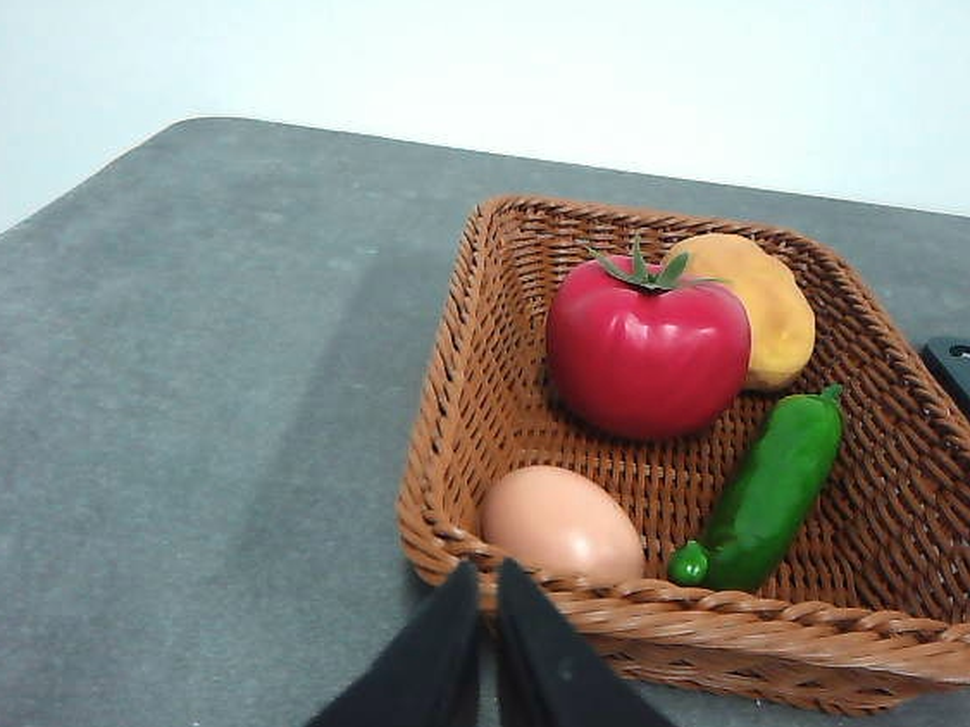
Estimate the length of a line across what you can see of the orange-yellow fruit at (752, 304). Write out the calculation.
True span ~ 8.5 cm
Edge pixels: (706, 235), (798, 374)
Span in pixels = sqrt((798 - 706)**2 + (374 - 235)**2) = 167 px
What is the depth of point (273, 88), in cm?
68.8
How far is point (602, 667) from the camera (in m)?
0.088
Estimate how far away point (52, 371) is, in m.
0.357
